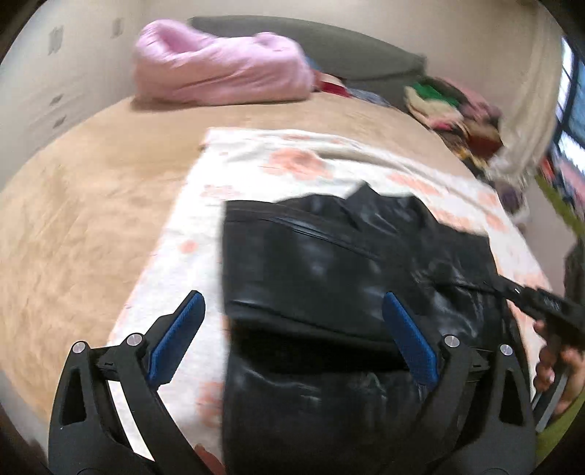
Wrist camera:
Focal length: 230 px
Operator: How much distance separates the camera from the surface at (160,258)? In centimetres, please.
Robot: ~24.3 cm
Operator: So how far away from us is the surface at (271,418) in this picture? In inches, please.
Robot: ~5.2 in
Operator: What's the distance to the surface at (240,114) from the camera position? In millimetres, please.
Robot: ~682 mm
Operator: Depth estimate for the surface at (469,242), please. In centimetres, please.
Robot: ~31.1 cm
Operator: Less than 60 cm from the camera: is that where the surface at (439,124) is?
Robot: no
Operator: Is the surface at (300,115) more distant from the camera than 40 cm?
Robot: yes
